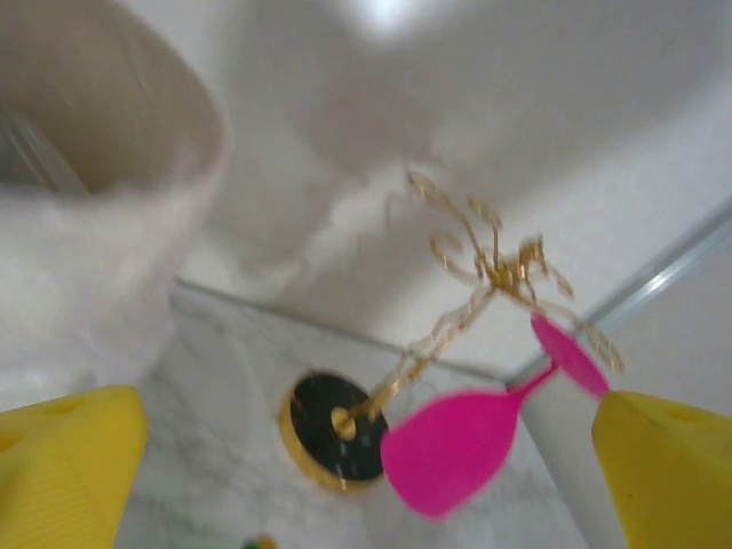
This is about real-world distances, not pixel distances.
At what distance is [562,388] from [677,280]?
286 millimetres

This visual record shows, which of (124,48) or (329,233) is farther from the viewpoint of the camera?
(329,233)

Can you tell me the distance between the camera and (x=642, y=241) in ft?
2.403

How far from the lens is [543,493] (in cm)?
73.2

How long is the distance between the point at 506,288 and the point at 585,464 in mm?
579

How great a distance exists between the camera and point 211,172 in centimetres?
21.0

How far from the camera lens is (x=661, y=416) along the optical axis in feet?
0.255

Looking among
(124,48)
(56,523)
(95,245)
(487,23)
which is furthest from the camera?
(487,23)

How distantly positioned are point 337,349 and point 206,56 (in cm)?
42.5

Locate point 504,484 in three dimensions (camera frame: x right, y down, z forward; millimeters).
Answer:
(217, 327, 687)

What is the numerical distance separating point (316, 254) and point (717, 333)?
642 millimetres

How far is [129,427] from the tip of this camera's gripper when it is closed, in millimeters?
49

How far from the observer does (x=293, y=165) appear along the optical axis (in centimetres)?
49.8

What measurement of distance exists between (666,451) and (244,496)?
0.429 meters

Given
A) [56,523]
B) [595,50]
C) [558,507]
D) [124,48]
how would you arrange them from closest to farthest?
[56,523] < [124,48] < [595,50] < [558,507]

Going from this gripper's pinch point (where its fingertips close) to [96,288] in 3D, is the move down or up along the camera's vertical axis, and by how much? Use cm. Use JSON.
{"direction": "up", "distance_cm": 2.3}

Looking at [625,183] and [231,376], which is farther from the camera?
[625,183]

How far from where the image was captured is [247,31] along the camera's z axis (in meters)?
0.397

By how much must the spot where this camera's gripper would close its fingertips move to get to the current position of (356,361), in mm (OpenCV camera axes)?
(-13, 105, 581)

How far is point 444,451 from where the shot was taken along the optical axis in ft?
1.106

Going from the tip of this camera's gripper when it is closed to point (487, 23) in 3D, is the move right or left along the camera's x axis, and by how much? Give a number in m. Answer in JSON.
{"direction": "right", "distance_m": 0.120}

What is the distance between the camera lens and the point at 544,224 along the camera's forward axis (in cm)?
65.0

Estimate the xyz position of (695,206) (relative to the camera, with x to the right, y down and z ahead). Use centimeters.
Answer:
(52.6, -10.5, 70.2)

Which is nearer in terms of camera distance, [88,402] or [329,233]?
[88,402]

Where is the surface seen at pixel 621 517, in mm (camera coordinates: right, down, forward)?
(51, 48, 87)

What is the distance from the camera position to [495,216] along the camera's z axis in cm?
61.2

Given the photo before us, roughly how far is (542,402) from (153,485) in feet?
2.474
